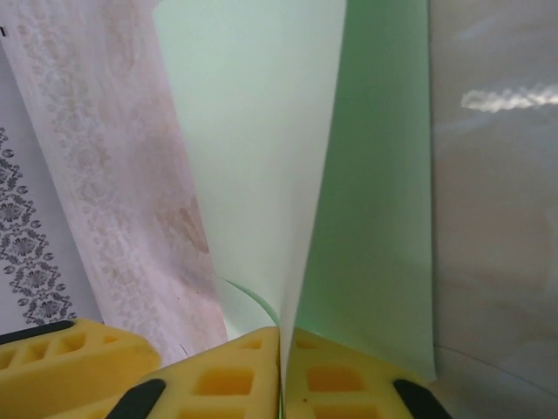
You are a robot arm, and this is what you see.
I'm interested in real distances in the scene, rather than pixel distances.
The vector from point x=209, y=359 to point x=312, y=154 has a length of 50 millimeters.
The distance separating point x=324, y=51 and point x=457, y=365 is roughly 67 millimeters.
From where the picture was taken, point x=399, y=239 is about 68 millimeters away.
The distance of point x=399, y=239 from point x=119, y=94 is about 156 millimeters.
